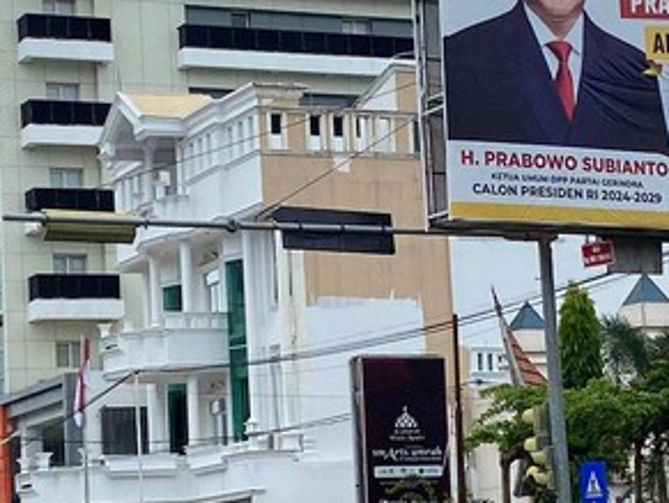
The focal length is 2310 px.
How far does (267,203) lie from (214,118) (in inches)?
163

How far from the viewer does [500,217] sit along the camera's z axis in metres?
27.7

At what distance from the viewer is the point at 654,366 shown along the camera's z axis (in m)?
45.9

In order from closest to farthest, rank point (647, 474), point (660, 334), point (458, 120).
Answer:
point (458, 120), point (647, 474), point (660, 334)

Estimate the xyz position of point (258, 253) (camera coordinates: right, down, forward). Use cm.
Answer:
(-191, 6, 5846)

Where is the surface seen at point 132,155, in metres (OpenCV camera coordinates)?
(-5.60, -2.67, 64.48)

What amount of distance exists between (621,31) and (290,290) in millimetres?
29250

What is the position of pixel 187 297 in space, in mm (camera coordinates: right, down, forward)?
(-3925, 1230, 61982)

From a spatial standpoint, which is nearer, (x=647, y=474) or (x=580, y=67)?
(x=580, y=67)

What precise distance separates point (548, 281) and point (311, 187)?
97.1ft

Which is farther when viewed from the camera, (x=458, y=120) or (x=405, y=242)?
(x=405, y=242)

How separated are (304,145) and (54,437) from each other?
19.1 m

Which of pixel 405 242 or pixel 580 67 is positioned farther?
pixel 405 242

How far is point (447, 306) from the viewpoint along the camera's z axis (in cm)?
5944

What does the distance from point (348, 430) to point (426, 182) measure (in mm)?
30200

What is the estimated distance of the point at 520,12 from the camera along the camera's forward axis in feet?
92.4

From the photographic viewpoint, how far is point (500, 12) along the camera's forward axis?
2802 centimetres

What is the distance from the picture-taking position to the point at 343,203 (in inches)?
2277

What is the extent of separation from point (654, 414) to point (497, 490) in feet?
53.7

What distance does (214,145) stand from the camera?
59755 millimetres

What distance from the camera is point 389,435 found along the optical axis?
4460cm

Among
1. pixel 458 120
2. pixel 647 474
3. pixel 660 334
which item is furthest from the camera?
pixel 660 334

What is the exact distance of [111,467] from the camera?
60.1m
